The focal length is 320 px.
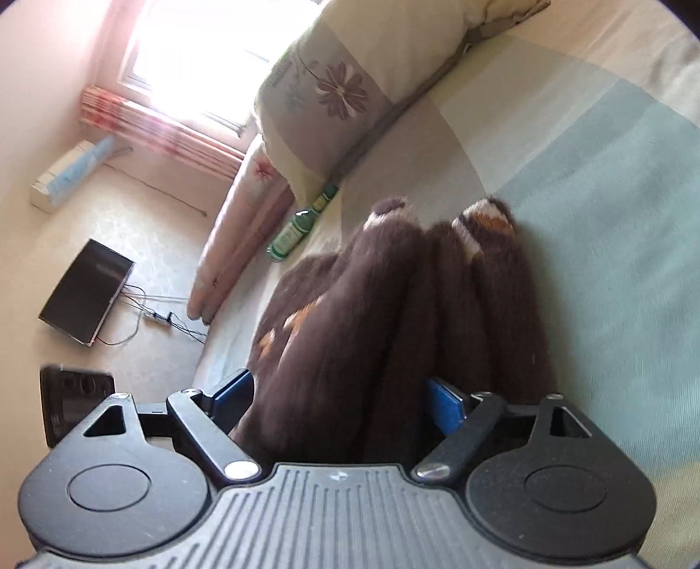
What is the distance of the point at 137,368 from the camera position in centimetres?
156.8

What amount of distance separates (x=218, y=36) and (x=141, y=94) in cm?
77.9

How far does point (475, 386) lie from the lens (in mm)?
130

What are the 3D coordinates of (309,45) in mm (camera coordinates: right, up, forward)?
(-65, 501, 505)

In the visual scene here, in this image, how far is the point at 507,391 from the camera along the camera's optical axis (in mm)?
135

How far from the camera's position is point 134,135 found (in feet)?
6.72

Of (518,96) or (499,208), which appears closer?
(499,208)

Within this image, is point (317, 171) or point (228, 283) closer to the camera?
point (317, 171)

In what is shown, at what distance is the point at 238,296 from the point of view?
42.77 inches

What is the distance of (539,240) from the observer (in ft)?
0.63

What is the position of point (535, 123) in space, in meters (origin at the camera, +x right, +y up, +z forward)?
(0.174, 0.157, 0.225)

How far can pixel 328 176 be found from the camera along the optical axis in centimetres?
67.4

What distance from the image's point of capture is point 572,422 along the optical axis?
68 mm

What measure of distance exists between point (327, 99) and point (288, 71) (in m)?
0.13

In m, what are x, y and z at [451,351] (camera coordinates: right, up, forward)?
(0.050, -0.025, 0.141)

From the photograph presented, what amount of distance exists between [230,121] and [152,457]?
2751mm

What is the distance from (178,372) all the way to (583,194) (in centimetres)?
197.6

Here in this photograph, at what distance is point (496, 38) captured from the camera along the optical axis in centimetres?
33.4

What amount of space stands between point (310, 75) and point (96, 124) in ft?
8.74

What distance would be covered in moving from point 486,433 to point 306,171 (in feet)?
2.26

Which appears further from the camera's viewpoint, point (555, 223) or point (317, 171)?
point (317, 171)

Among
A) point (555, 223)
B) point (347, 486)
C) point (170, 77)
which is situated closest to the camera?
point (347, 486)

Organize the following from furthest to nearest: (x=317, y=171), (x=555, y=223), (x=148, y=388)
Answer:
(x=148, y=388) → (x=317, y=171) → (x=555, y=223)
